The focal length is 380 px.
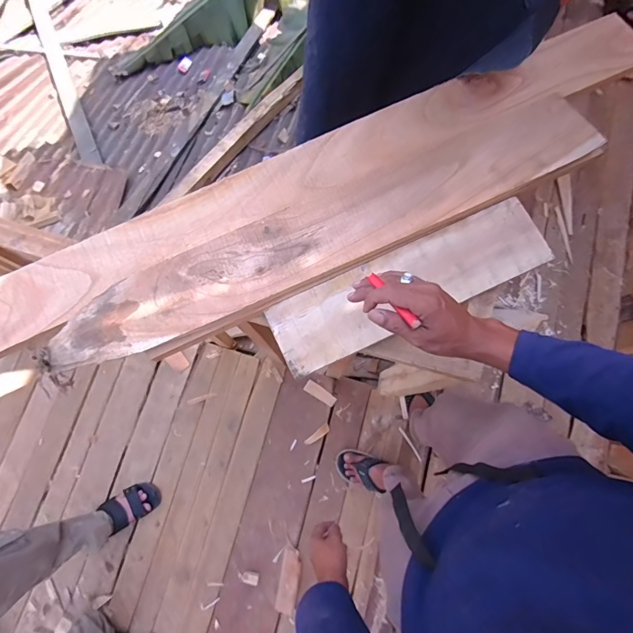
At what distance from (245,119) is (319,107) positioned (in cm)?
141.8

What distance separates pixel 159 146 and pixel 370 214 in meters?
2.077

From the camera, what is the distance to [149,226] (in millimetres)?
633

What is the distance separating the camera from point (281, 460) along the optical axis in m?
1.299

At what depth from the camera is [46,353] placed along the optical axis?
0.560 metres

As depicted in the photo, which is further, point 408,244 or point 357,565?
point 357,565

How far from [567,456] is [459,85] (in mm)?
621

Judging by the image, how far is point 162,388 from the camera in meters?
1.345

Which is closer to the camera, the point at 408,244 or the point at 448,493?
the point at 448,493

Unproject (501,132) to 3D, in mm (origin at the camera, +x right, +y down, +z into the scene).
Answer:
(298, -297, 616)

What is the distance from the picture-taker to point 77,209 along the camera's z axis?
2008mm

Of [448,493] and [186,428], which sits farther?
[186,428]

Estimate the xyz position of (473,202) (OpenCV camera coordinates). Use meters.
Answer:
(0.245, -0.178, 0.599)

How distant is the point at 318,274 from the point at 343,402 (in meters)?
0.840

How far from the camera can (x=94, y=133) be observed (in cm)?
231.1

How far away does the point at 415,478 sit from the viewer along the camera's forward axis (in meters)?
1.262

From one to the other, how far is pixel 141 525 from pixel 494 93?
1.509 metres

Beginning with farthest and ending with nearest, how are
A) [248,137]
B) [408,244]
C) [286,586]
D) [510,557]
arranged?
1. [248,137]
2. [286,586]
3. [408,244]
4. [510,557]

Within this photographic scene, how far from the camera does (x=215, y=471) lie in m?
1.300

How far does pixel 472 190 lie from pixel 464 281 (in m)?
0.143

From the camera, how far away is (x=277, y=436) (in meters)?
1.311

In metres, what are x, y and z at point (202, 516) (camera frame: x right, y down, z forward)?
(-0.380, 0.669, 1.276)

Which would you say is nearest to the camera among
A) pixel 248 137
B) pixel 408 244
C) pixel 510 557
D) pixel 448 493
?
pixel 510 557
